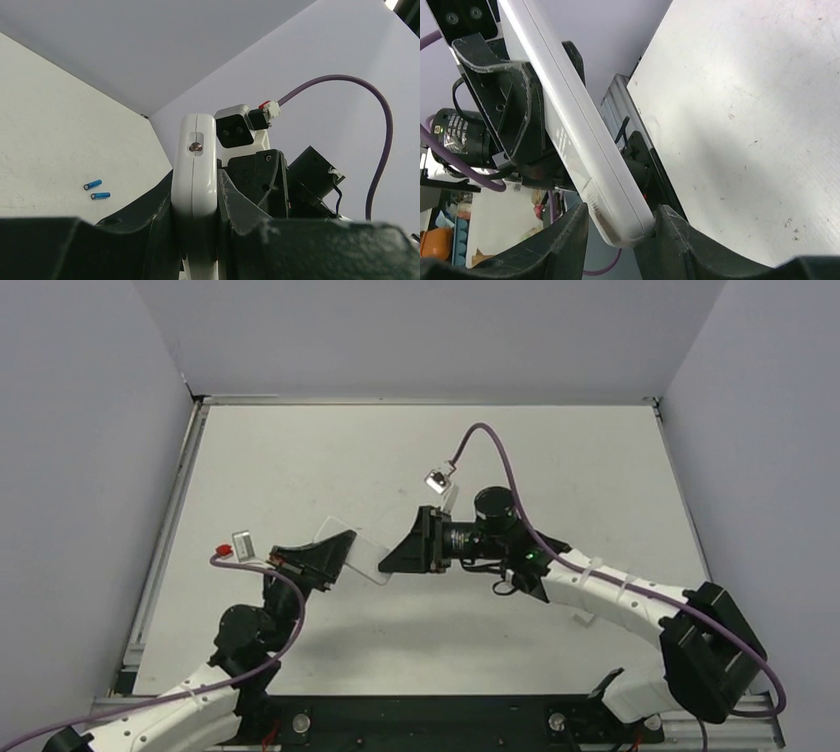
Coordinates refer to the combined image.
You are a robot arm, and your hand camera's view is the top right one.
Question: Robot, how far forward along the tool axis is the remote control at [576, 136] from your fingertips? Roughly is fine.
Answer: 1 cm

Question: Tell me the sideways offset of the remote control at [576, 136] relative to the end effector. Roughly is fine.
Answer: left 2 cm

